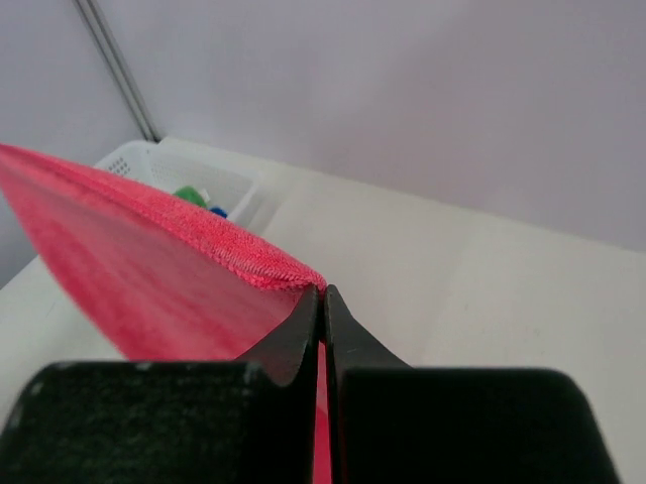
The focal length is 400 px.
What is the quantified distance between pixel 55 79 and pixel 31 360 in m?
0.543

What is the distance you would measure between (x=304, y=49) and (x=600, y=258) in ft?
2.058

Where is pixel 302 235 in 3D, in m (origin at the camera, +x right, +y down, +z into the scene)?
(-0.038, -0.009, 0.762)

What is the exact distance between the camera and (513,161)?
25.82 inches

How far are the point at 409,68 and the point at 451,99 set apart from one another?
83 millimetres

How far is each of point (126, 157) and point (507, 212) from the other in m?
0.779

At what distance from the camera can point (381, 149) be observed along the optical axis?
757 mm

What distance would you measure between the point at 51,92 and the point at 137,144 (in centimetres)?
18.0

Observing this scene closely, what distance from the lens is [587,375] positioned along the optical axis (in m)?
0.555

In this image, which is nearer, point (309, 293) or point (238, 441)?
point (238, 441)

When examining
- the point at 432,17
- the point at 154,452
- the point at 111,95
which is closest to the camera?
the point at 154,452

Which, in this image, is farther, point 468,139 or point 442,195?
point 442,195

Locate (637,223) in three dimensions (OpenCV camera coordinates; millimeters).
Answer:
(524, -26, 641)

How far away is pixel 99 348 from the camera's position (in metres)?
0.647

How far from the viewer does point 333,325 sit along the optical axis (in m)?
0.101

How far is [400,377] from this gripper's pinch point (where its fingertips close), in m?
0.116

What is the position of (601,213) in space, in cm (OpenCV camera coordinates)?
(47.3, -4.4, 65.6)

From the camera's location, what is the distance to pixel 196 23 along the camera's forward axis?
2.375 ft

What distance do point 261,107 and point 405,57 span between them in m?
0.324

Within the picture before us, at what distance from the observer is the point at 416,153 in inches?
28.76

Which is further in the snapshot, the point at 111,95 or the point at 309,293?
the point at 111,95

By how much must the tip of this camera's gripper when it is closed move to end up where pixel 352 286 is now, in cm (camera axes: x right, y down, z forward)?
(5.4, 6.4, 53.1)

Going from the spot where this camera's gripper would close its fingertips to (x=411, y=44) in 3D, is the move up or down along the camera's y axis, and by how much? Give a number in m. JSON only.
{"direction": "up", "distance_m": 0.307}

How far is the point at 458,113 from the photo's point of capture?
63.4cm

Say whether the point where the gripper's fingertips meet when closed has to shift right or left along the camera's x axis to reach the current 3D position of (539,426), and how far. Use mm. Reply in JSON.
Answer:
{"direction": "right", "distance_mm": 19}

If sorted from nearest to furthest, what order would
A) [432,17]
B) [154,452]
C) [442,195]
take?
[154,452] < [432,17] < [442,195]

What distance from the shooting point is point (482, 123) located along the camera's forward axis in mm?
629
